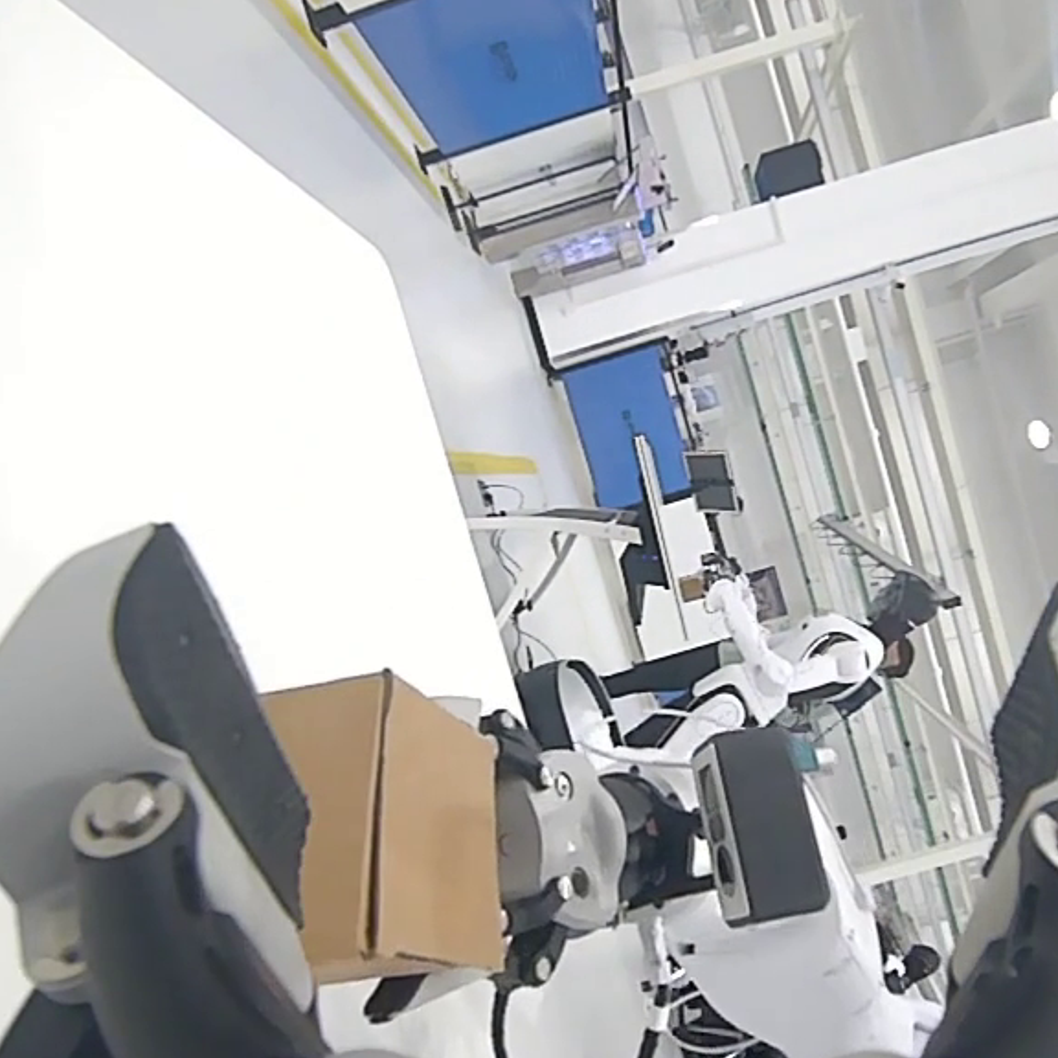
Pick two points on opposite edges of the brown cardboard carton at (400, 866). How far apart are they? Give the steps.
Real size ≈ 8.1 cm
Edge pixels: (370, 677), (418, 972)
Apparent size = √((418 − 370)² + (972 − 677)²) = 299 px
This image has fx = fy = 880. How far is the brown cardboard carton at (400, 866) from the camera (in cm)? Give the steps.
Distance = focal length × real size ÷ apparent size = 880 × 8.1 ÷ 299 = 23.8 cm
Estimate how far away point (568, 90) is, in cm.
402.1
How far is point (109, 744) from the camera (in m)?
0.080
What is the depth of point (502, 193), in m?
5.015
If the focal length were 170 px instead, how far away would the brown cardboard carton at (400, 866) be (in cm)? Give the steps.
Distance = focal length × real size ÷ apparent size = 170 × 8.1 ÷ 299 = 4.6 cm
